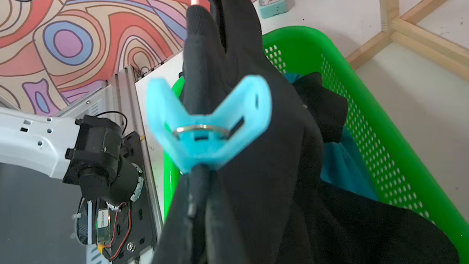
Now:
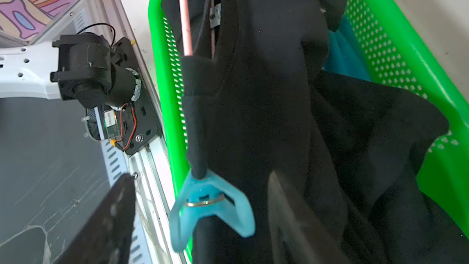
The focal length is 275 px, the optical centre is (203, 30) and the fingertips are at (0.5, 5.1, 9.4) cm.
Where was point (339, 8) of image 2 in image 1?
[339, 118]
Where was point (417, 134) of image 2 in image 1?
out of view
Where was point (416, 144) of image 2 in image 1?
out of view
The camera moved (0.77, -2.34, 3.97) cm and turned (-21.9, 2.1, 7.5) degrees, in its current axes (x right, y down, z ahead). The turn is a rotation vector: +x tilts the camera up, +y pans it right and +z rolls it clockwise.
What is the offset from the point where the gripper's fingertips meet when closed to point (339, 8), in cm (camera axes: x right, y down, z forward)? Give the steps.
Match in image 1: (339, 118)
Lens distortion: small, but non-square pixels can throw off triangulation
Depth by eye ~ 26.1 cm
Right of the camera ~ 13.0 cm
Down from the camera ~ -1.9 cm
From the fingertips = (right, down, depth) - fingertips = (13.0, -1.9, 26.1) - (0.5, 5.1, 9.4) = (12.5, -7.0, 16.7) cm
Between the fingers? no
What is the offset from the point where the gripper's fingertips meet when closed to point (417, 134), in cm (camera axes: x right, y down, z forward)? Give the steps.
Match in image 1: out of view, so can't triangulate
Depth by eye ~ 20.2 cm
Right of the camera ~ 15.8 cm
Down from the camera ~ 7.2 cm
From the fingertips = (right, down, depth) - fingertips = (15.8, 7.2, 20.2) - (0.5, 5.1, 9.4) = (15.3, 2.1, 10.8) cm
Between the fingers? no
